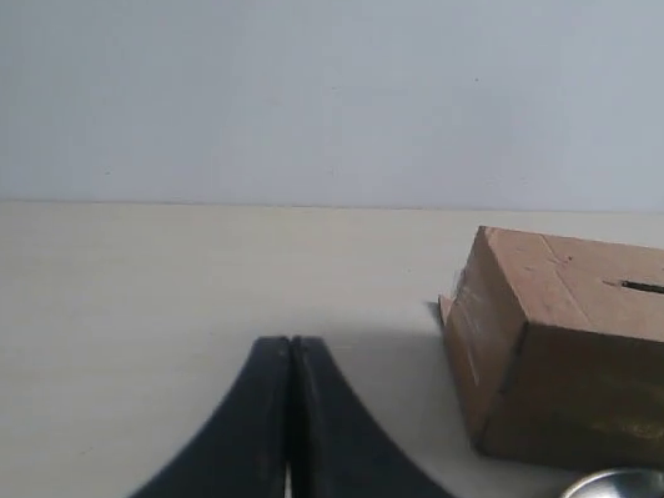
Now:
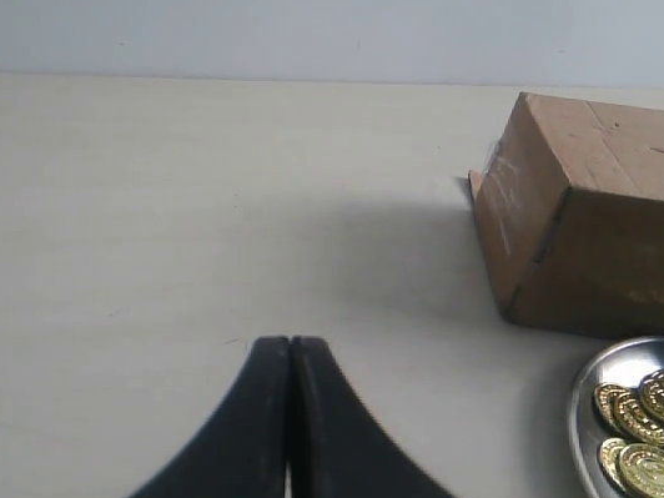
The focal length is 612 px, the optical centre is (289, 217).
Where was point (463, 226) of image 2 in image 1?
[435, 352]
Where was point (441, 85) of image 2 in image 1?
[410, 210]
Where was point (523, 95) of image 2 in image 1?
[482, 228]
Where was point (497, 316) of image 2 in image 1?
[469, 447]
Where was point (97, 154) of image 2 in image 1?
[78, 282]
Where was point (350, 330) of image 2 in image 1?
hidden
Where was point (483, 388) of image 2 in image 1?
out of view
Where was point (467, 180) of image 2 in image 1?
[437, 305]
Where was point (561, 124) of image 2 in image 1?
[517, 257]
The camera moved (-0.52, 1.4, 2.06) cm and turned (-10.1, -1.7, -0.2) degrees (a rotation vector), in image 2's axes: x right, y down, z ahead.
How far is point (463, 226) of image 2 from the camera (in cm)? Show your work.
Match in image 1: (435, 352)
Lens distortion: small
Without the rotation = (435, 352) rotated by (10.1, 1.7, 0.2) degrees = (451, 243)
Shift in y = 243 - 226 = 17 px
Pixels from centre = 243 - 217 = 26 px
Depth = (focal length · move down - pixels from centre · move ahead) / shift = (612 · 1.4 - 26 · 2.06) / 17 = (856.8 - 53.56) / 17 = 803.24 / 17 = 47.2 cm
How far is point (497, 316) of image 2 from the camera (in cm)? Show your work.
Match in image 1: (469, 447)
Lens distortion: small
Without the rotation = (469, 447) rotated by (10.1, 1.7, 0.2) degrees = (479, 332)
Shift in x = 479 - 497 = -18 px
Pixels from centre = 479 - 289 = 190 px
Depth = (focal length · move right - pixels from centre · move ahead) / shift = (612 · (-0.52) - 190 · 2.06) / (-18) = (-318.24 - 391.4) / (-18) = -709.64 / (-18) = 39.4 cm
